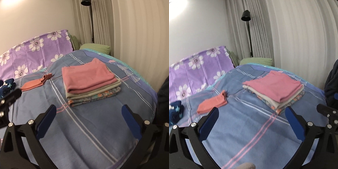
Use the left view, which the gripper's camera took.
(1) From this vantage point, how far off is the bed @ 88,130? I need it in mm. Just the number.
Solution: 219
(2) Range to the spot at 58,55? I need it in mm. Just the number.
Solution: 1100
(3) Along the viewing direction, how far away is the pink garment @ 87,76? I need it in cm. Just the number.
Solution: 32.0
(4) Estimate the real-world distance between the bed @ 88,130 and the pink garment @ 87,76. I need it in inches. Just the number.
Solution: 7.9
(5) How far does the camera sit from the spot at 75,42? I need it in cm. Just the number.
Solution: 123.8
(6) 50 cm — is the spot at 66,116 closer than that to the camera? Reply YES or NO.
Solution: YES
